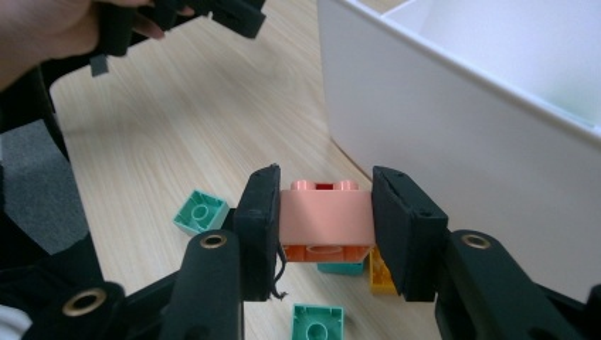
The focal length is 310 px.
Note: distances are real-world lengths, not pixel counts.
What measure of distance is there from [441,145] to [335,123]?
0.11 m

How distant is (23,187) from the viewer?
3.714 ft

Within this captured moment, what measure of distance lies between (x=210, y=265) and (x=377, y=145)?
0.17m

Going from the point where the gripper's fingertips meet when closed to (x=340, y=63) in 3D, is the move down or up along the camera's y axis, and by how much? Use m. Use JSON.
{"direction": "up", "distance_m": 0.073}

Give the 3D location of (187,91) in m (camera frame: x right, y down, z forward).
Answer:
(-0.132, -0.092, 0.361)

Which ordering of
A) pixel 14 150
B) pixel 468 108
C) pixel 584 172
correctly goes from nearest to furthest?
1. pixel 584 172
2. pixel 468 108
3. pixel 14 150

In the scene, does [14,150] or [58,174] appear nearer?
[58,174]

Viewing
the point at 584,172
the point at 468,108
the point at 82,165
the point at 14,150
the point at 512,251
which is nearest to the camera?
the point at 584,172

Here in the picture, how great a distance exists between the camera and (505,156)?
125mm

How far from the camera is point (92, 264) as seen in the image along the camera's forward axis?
32.7cm

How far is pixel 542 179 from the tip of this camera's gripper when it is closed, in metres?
0.08

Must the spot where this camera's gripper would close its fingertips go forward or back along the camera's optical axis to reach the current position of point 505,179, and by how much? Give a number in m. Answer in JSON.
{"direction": "forward", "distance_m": 0.020}

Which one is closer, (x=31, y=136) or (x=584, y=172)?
(x=584, y=172)

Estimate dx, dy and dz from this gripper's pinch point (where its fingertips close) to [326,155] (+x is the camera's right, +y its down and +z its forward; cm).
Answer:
(1.6, -2.0, 17.4)

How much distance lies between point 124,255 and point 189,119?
15.2 centimetres

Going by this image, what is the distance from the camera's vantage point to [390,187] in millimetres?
88

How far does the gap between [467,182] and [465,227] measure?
3.9cm

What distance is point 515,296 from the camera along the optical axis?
0.172 ft

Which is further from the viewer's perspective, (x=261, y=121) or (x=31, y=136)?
(x=31, y=136)

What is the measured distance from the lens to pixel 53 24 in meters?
0.23

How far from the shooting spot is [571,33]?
231 millimetres

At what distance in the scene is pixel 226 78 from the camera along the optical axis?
1.206 feet

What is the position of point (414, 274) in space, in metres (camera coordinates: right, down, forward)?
(0.028, 0.026, 0.075)

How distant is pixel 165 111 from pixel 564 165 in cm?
34.8

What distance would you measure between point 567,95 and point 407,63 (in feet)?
0.68

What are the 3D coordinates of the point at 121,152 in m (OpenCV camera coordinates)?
(-0.184, -0.018, 0.316)

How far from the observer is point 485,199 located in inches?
5.88
